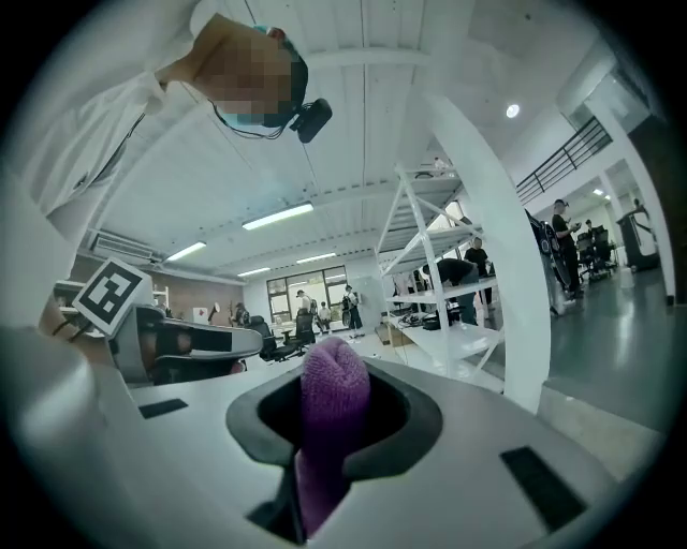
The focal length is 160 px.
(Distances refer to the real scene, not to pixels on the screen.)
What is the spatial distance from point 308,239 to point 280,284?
5.858 ft

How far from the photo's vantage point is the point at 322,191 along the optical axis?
8.026ft

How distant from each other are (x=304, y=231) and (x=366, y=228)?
1.656m

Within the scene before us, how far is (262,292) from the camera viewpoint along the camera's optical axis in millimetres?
4939

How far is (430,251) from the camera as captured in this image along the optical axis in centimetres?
90.9

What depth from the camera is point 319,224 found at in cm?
355.2

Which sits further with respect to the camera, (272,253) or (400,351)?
(272,253)

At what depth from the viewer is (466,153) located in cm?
77.5

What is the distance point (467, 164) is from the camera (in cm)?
80.3

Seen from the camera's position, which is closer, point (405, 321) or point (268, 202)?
point (405, 321)

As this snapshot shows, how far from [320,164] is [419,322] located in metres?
2.390

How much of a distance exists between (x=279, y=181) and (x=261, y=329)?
2499 mm

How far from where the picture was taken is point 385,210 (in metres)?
3.418

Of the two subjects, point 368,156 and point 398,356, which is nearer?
point 368,156

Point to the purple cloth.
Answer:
(327, 407)

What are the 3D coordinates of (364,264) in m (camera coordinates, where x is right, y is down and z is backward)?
(0.800, -0.426, -5.376)

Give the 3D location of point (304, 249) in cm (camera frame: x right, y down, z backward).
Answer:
(-104.7, -80.3, -458.2)

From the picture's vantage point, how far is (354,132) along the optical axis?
4.812ft
